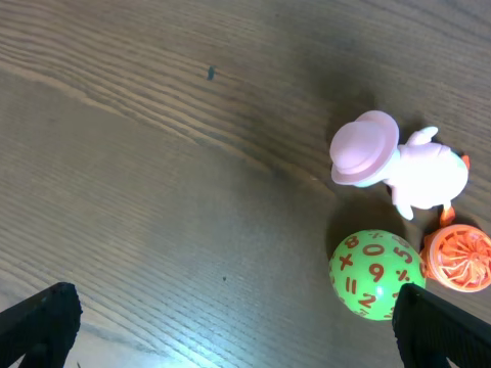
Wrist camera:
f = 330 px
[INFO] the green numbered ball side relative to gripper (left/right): right
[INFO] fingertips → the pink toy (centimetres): 22.7
